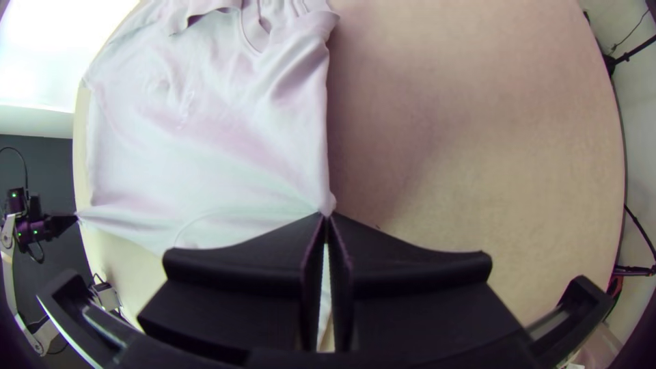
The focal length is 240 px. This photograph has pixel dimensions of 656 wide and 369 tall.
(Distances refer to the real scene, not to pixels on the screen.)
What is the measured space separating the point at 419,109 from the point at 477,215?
89 mm

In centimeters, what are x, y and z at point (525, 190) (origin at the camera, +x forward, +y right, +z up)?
(12.9, 15.0, -2.6)

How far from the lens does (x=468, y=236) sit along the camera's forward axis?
0.465ft

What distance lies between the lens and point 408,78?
158mm

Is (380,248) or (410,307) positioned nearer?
(410,307)

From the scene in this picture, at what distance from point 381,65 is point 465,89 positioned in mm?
66

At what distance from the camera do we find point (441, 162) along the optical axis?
15.1 centimetres

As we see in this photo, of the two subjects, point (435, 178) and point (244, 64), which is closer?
point (435, 178)

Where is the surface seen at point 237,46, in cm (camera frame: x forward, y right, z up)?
(19.0, -8.3, 10.1)

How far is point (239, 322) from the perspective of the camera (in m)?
0.031

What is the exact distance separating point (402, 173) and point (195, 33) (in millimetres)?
256

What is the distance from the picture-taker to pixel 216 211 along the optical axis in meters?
0.189

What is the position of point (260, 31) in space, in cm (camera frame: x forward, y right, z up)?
(18.1, -5.8, 11.0)

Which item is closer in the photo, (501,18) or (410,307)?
(410,307)

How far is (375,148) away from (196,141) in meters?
0.161

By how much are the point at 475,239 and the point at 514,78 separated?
12.8 cm

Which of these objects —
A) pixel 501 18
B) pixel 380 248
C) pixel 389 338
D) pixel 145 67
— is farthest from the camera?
pixel 145 67

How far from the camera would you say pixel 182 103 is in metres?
0.208

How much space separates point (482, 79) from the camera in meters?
0.141

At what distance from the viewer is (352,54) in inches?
6.73

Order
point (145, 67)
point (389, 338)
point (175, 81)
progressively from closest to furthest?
point (389, 338) < point (175, 81) < point (145, 67)

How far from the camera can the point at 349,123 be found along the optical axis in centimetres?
17.0
